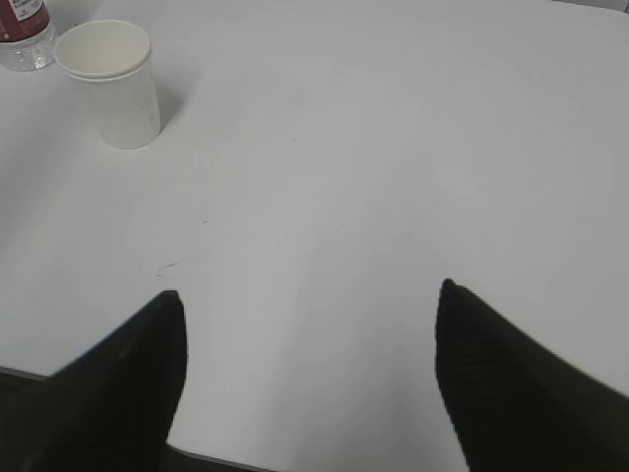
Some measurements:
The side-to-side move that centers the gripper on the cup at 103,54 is 17.1 centimeters left.
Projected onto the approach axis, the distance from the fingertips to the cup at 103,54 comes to 34.0 centimeters.
